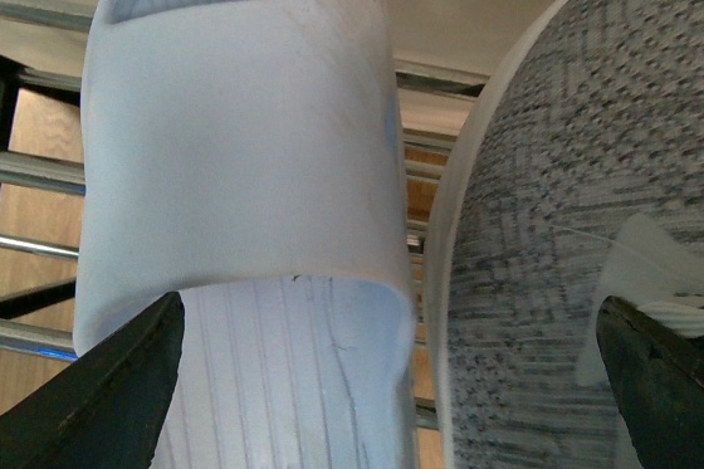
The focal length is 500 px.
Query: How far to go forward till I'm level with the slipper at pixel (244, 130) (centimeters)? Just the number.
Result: 3.6
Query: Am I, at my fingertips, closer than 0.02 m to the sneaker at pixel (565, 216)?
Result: No
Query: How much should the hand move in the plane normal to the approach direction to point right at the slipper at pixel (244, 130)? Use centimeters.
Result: 3.3 left and 2.4 up
